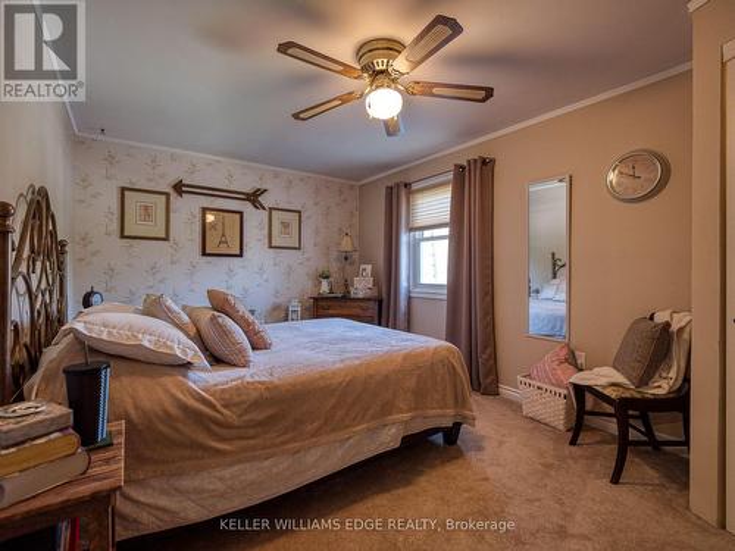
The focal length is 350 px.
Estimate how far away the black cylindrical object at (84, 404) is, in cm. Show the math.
Edges: (85, 361), (97, 447)
True size ≈ 24.5 cm
Apparent size = sqrt((97 - 85)^2 + (447 - 361)^2) = 87 px
Depth = focal length * true size / apparent size = 350 * 24.5 / 87 = 98.6 cm
